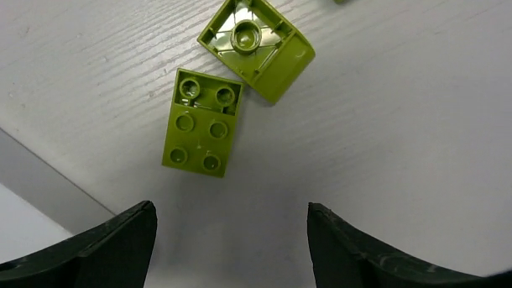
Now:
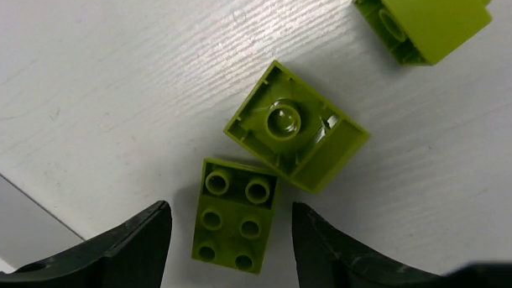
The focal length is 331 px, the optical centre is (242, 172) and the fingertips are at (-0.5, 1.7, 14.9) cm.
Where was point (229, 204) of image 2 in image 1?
[200, 109]
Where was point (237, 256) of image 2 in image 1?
[205, 157]
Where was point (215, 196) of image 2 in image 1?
[187, 100]
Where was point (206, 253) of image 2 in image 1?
[177, 156]
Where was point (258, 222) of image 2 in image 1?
[224, 124]
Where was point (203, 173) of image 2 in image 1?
[176, 81]
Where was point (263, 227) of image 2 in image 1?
[228, 129]
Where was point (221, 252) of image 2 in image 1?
[190, 154]
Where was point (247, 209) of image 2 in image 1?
[215, 114]
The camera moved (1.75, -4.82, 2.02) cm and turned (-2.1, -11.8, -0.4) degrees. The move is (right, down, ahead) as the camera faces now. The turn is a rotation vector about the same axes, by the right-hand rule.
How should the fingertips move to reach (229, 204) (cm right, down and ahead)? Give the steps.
In image 1: (200, 109)
Lens distortion: small
With the camera's turn undone = (200, 109) rotated by (2.1, 11.8, 0.4) degrees = (269, 97)
Shift in y = 97 - 204 = -107 px
Pixels from centre = 97 - 172 = -75 px
Depth = (focal length * move down - pixels from centre * move ahead) / shift = (331 * (-4.82) - (-75) * 2.02) / (-107) = (-1595.42 - (-151.5)) / (-107) = -1443.92 / (-107) = 13.5 cm
Right of the camera = (x - centre x) * depth / focal length = (229 - 242) * 13.5 / 331 = -0.5 cm
Down from the camera = (y - centre y) * depth / focal length = (204 - 172) * 13.5 / 331 = 1.3 cm
Offset = (right, down, depth) - fingertips = (-0.5, 1.3, 13.5) - (-0.5, 1.7, 14.9) = (0.0, -0.4, -1.4) cm
Between the fingers? maybe
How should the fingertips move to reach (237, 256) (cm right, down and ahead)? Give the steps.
In image 1: (205, 157)
Lens distortion: small
With the camera's turn undone = (205, 157) rotated by (2.1, 11.8, 0.4) degrees = (274, 145)
Shift in y = 145 - 256 = -111 px
Pixels from centre = 145 - 172 = -27 px
Depth = (focal length * move down - pixels from centre * move ahead) / shift = (331 * (-4.82) - (-27) * 2.02) / (-111) = (-1595.42 - (-54.54)) / (-111) = -1540.88 / (-111) = 13.9 cm
Right of the camera = (x - centre x) * depth / focal length = (237 - 242) * 13.9 / 331 = -0.2 cm
Down from the camera = (y - centre y) * depth / focal length = (256 - 172) * 13.9 / 331 = 3.5 cm
Offset = (right, down, depth) - fingertips = (-0.2, 3.5, 13.9) - (-0.5, 1.7, 14.9) = (0.3, 1.8, -1.0) cm
Between the fingers? yes
